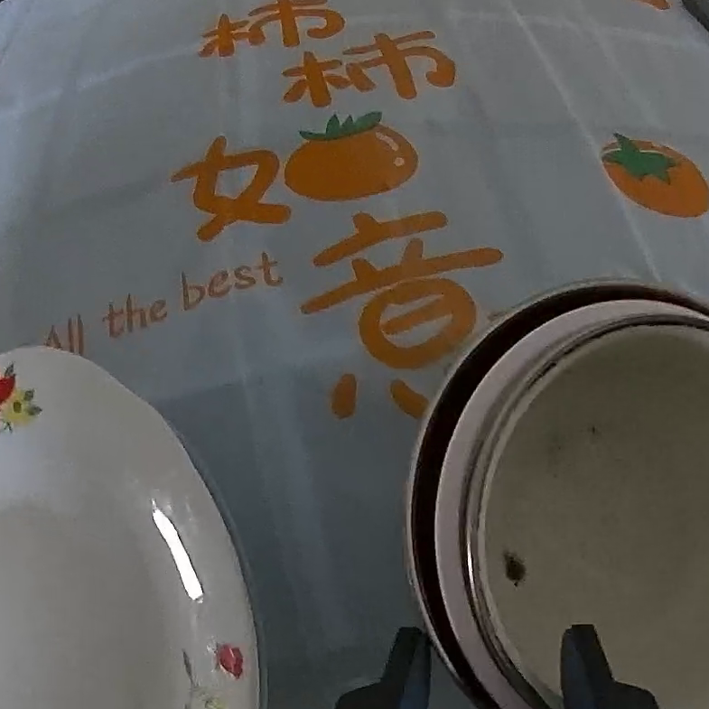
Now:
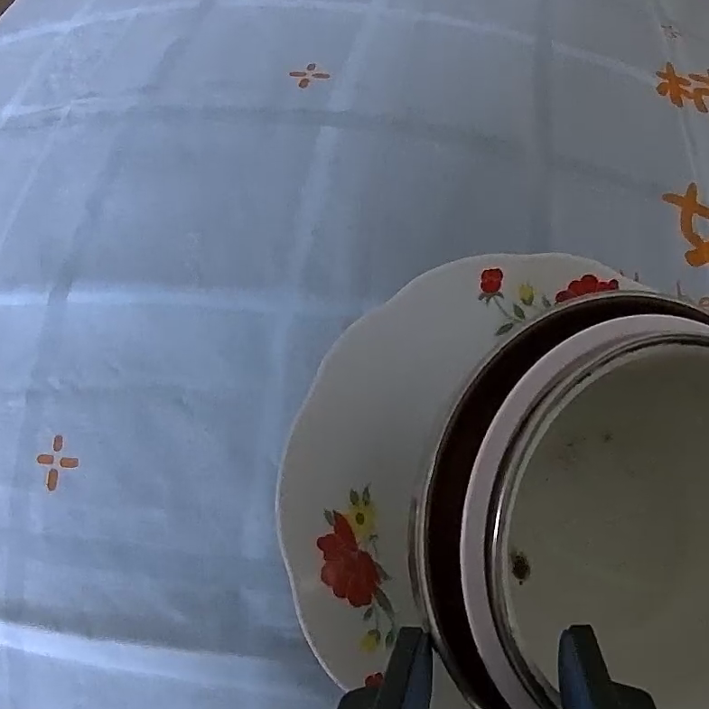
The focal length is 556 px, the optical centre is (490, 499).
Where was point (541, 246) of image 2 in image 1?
[26, 330]
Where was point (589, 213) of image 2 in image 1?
[76, 258]
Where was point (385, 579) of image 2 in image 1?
out of view
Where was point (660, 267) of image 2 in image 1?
[160, 271]
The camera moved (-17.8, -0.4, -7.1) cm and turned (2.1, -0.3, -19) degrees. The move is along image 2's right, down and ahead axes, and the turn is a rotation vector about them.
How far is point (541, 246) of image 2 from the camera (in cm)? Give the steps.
In image 1: (26, 330)
Lens distortion: too large to triangulate
Depth ~ 23.4 cm
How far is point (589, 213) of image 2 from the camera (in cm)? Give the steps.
In image 1: (76, 258)
Lens distortion: too large to triangulate
Depth ~ 24.4 cm
